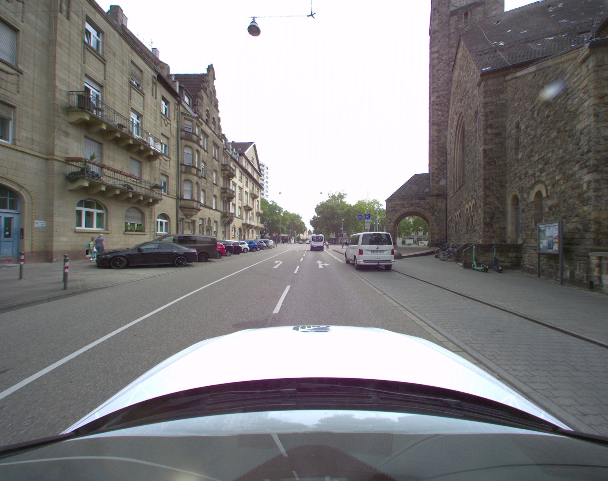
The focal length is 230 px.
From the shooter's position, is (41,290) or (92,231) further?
(92,231)

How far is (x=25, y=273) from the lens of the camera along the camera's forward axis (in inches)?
352

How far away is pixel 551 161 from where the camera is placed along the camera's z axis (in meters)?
8.35

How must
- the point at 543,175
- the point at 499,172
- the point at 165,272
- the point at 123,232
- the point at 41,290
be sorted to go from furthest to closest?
1. the point at 123,232
2. the point at 499,172
3. the point at 165,272
4. the point at 543,175
5. the point at 41,290

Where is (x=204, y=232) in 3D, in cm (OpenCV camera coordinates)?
(-1335, -84, 2922)

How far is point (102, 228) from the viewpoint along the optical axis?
49.5 feet

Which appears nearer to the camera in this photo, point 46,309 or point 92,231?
point 46,309

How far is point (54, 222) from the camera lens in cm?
1191

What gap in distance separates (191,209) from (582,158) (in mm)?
27217

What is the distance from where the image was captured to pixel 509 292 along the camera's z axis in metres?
6.22

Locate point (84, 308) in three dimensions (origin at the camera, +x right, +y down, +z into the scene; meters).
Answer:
(-5.27, 1.61, 5.36)

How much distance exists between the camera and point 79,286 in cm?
731

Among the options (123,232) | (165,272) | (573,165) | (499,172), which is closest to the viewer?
(573,165)

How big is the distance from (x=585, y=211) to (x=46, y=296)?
15285 mm

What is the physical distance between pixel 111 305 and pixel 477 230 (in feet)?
57.4

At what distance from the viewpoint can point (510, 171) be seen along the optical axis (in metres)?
11.9

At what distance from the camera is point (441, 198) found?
90.9 feet

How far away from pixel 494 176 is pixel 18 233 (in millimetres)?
24550

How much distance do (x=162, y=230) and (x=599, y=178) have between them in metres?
26.6

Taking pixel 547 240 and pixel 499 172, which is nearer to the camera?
pixel 547 240

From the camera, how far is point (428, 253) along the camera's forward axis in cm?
2140

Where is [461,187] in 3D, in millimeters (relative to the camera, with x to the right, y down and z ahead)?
(12874, -4311, 19176)

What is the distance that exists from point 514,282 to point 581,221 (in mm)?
2453
